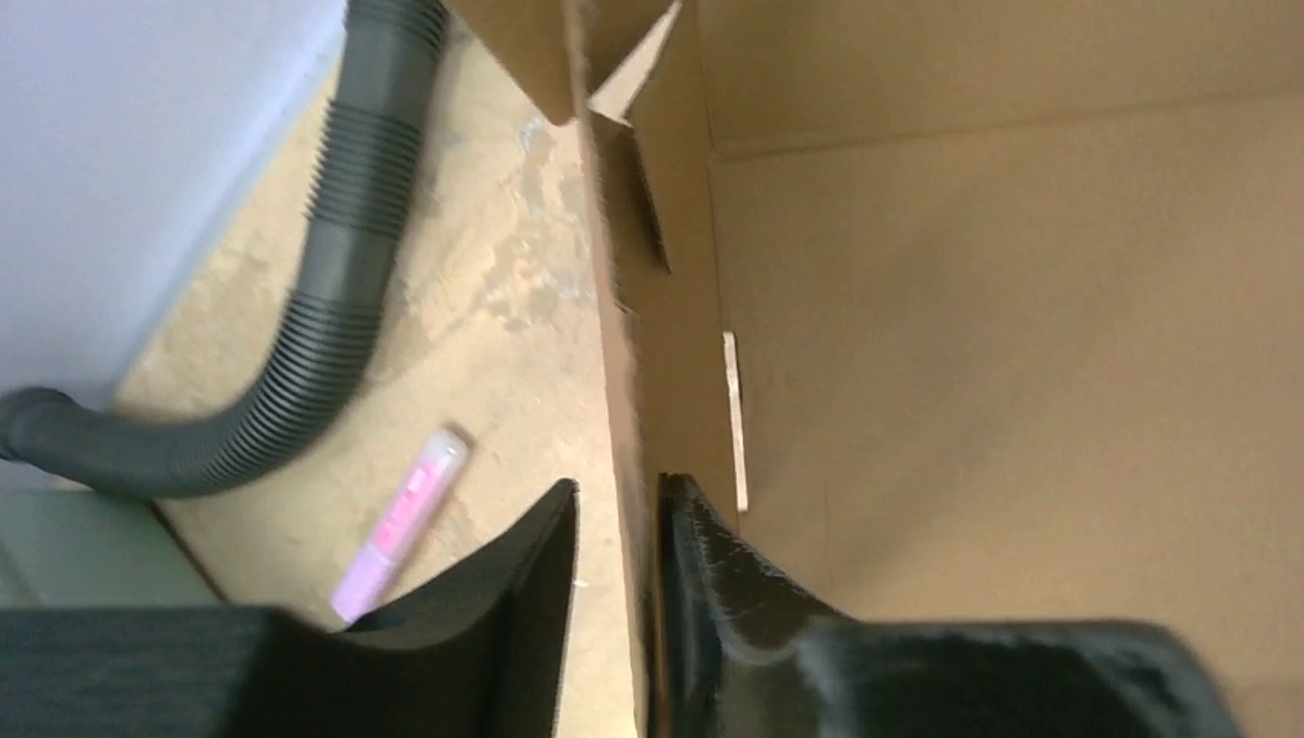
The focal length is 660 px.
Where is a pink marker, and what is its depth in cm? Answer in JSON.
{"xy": [403, 523], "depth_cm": 34.1}
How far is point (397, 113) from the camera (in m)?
0.328
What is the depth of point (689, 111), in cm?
20.1
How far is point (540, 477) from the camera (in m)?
0.327
